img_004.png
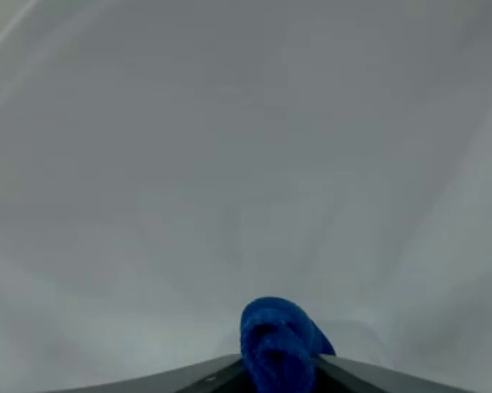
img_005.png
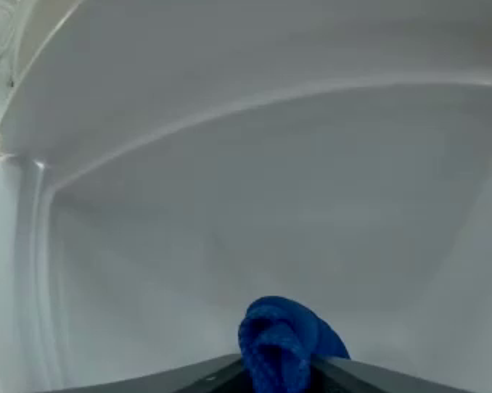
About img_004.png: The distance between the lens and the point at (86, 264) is 21 centimetres.
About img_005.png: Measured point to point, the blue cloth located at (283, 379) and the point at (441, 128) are 24 centimetres apart.
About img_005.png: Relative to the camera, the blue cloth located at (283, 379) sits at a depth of 7 centimetres.
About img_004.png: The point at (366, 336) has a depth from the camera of 13 centimetres.
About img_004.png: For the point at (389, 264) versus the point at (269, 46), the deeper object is the point at (269, 46).
